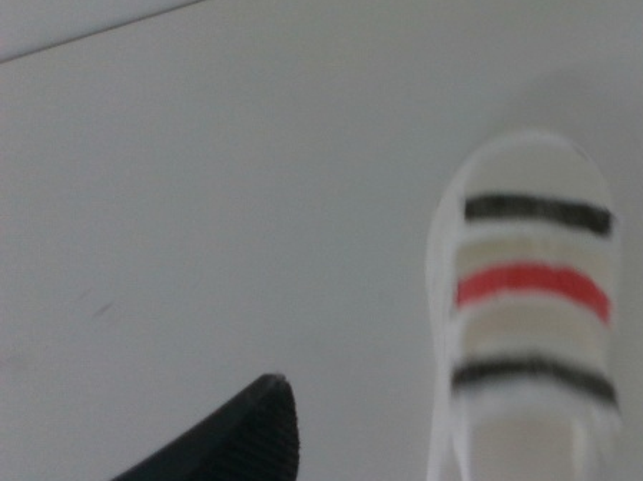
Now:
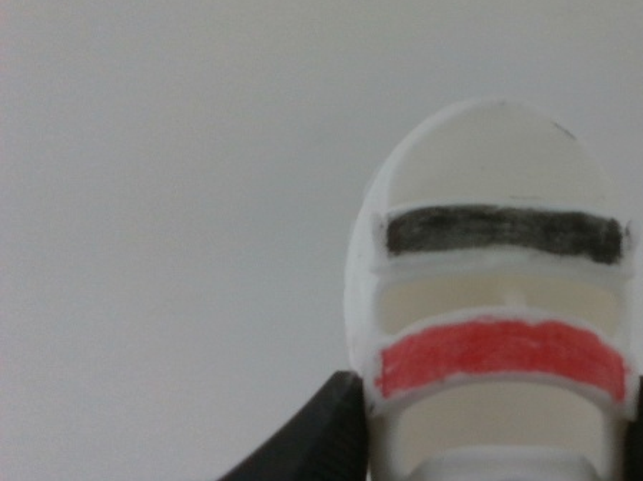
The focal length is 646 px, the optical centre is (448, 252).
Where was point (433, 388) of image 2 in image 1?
moved
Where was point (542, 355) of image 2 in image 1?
moved
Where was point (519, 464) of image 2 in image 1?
moved
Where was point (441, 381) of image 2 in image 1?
moved
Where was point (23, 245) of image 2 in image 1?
out of view
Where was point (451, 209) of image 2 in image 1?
moved
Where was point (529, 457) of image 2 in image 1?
moved
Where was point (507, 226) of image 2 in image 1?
moved
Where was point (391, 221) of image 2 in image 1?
moved
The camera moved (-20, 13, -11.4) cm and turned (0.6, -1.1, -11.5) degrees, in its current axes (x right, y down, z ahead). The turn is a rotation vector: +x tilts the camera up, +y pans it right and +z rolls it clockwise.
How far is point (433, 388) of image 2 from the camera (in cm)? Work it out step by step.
Match in image 1: it moved, so can't triangulate
Depth ≈ 9.8 cm
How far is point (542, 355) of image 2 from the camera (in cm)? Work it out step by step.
Match in image 1: it moved, so can't triangulate
Depth ≈ 9.9 cm
